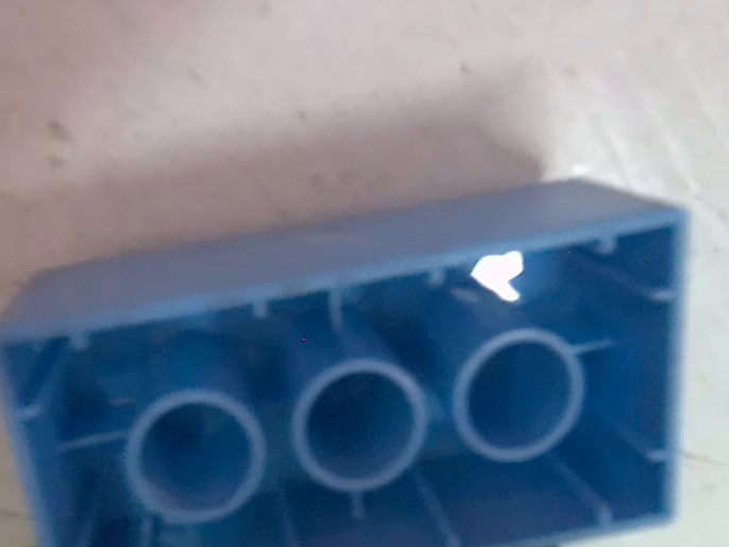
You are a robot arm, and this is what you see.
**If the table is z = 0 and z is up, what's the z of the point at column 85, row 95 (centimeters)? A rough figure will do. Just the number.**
0

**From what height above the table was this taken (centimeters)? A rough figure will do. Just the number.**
8

